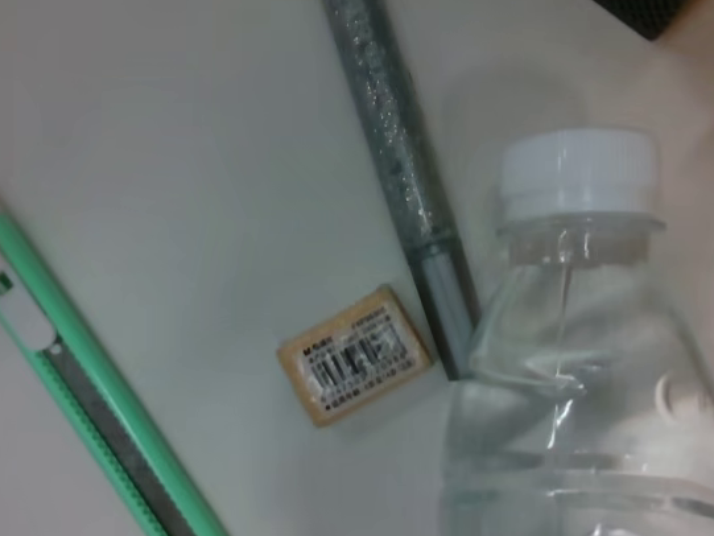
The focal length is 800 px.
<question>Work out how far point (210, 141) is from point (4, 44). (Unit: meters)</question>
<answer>0.062</answer>
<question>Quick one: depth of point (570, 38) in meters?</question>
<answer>0.196</answer>
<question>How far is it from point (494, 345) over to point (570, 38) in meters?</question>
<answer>0.078</answer>
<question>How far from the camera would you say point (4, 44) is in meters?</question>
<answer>0.214</answer>
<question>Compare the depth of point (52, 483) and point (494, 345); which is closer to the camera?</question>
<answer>point (494, 345)</answer>
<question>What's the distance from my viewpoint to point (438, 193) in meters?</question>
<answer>0.191</answer>
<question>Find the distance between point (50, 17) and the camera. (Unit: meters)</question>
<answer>0.213</answer>
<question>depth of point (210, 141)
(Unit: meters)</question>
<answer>0.206</answer>
